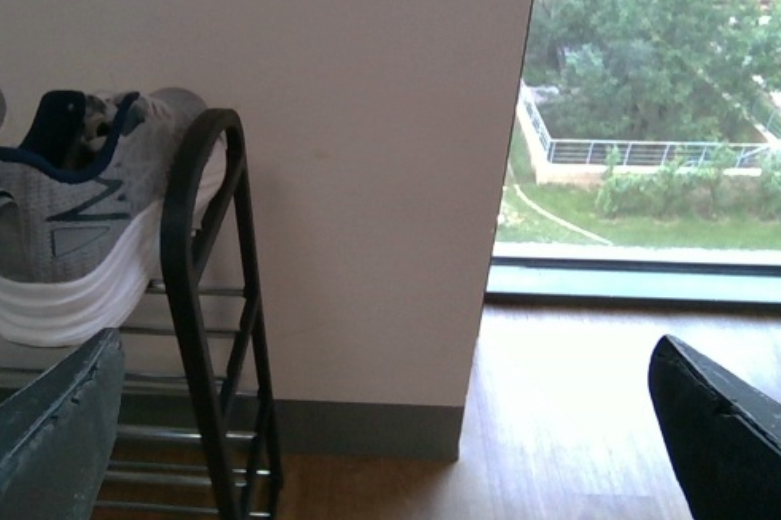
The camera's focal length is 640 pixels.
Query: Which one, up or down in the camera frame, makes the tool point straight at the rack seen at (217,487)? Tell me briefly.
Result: Down in the wrist-cam view.
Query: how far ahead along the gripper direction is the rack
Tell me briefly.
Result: About 9.4 in.
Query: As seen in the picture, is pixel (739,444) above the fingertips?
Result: No.
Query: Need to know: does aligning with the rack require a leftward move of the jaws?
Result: Yes.
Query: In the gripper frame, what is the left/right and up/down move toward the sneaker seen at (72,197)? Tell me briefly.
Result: The gripper should go 6.0 in left and 3.9 in down.
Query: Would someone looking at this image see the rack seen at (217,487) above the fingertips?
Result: No.
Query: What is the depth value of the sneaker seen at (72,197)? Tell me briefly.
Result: About 13.6 in from the camera.
